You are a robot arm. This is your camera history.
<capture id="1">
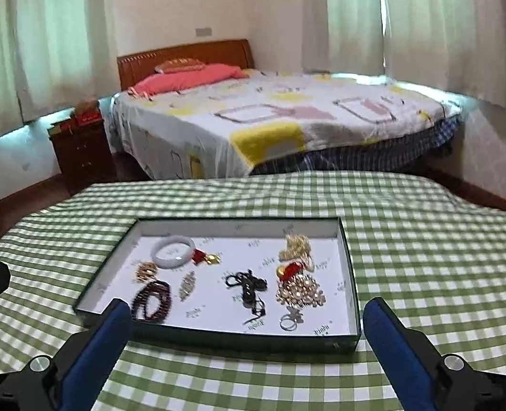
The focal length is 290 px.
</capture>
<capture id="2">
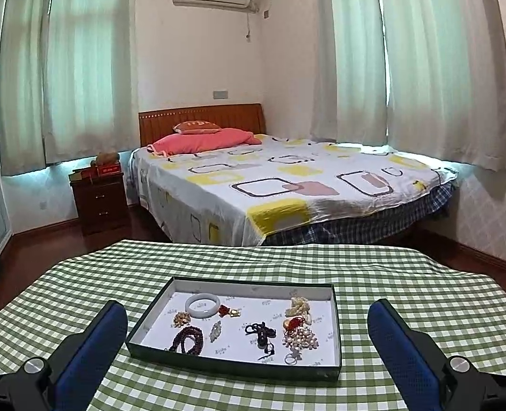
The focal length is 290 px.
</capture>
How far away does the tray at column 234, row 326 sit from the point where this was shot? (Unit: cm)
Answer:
49 cm.
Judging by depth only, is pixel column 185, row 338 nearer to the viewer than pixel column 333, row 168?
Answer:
Yep.
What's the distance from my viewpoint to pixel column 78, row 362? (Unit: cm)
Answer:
7 cm.
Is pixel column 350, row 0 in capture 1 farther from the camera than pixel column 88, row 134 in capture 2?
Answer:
Nope.
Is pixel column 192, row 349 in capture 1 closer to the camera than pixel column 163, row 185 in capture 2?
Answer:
Yep.
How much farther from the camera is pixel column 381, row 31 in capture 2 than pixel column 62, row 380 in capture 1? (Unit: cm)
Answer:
164 cm.
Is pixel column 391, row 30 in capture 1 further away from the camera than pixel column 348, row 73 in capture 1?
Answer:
Nope.
